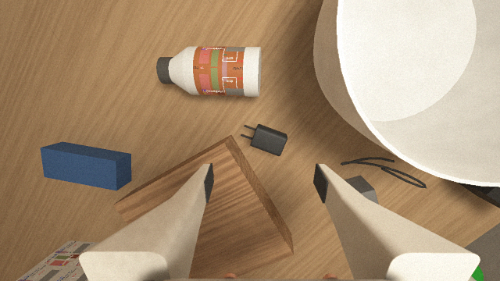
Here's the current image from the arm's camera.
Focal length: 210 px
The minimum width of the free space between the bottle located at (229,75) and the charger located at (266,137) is 3.5 centimeters.
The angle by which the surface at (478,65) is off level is 78°.
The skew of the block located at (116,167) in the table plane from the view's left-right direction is 8°.
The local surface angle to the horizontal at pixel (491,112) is 83°.
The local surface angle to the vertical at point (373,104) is 90°.
